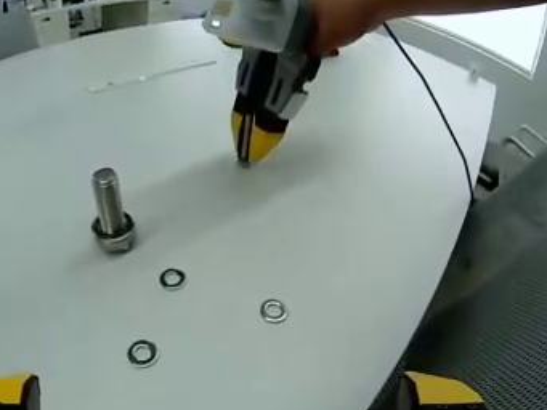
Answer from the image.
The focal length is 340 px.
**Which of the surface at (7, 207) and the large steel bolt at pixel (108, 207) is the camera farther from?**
the surface at (7, 207)

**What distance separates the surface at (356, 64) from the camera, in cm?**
94.4cm

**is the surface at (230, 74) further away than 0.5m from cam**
yes

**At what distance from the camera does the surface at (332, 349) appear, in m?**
0.218m

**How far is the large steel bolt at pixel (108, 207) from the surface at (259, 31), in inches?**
7.1in

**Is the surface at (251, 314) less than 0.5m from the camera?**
yes

